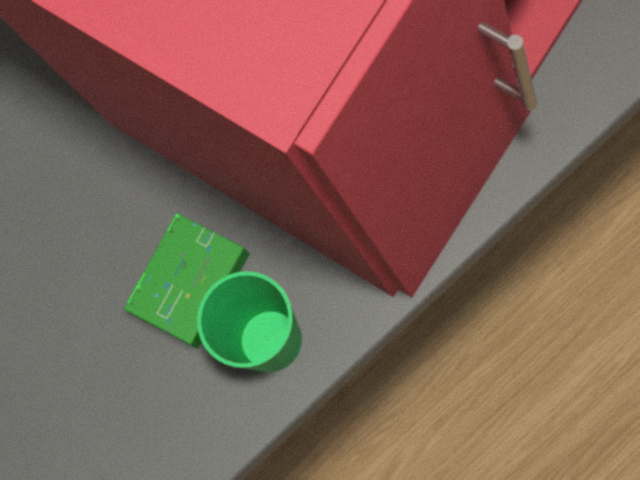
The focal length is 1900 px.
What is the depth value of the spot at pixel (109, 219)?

1.68 meters

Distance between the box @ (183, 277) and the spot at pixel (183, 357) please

0.07 meters

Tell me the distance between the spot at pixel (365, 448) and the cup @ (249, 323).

0.67 meters

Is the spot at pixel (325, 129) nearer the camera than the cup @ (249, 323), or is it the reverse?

the spot at pixel (325, 129)

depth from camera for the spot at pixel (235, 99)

1.18 meters

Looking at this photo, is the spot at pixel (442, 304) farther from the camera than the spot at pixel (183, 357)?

yes

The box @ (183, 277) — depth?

1.63 meters

